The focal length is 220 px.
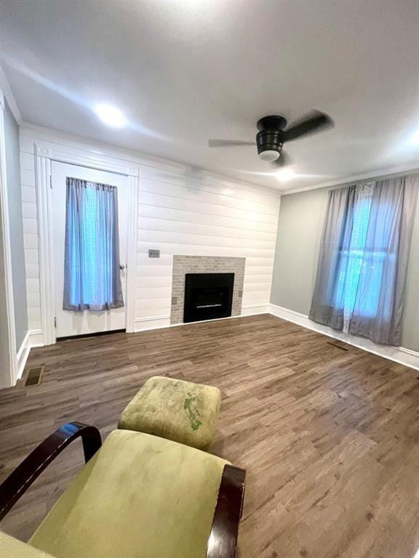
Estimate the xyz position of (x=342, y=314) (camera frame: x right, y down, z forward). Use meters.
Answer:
(2.09, 0.56, 3.52)

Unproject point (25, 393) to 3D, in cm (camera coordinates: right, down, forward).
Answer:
(-161, 100, 195)

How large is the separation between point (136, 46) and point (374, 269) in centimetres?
353

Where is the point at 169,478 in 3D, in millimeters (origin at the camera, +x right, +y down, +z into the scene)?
(-162, 817, 916)

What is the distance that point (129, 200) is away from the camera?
10.1ft

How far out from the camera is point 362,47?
4.15ft

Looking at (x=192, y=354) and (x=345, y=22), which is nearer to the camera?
(x=345, y=22)

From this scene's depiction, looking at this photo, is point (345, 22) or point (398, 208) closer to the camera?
point (345, 22)

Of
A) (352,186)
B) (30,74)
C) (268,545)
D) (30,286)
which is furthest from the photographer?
(352,186)

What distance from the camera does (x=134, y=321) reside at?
3.36 m

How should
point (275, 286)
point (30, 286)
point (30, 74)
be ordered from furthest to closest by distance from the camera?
point (275, 286) → point (30, 286) → point (30, 74)

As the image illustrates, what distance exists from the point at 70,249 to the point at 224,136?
7.33 feet

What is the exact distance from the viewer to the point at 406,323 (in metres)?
2.94

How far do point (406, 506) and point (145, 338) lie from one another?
282 cm

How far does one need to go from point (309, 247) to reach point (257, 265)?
1.02 metres

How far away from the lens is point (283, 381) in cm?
237

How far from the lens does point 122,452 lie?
1005 mm

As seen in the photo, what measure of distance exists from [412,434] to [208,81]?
3.15 metres

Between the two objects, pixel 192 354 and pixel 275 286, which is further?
pixel 275 286

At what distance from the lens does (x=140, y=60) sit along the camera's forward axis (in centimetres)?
147

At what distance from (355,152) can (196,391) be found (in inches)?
120

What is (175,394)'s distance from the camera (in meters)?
1.49

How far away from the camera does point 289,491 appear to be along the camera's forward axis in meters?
1.30
